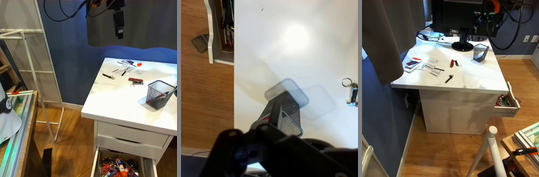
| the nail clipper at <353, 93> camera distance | 18.1 in |
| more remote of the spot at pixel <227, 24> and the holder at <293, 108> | the spot at pixel <227, 24> |
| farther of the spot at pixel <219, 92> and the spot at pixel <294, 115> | the spot at pixel <219, 92> |
